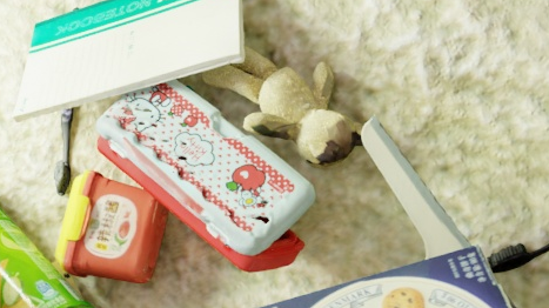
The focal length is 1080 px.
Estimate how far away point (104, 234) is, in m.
0.90
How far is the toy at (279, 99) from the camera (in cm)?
91.3
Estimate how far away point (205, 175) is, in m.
0.84
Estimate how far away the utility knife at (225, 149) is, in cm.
94.9
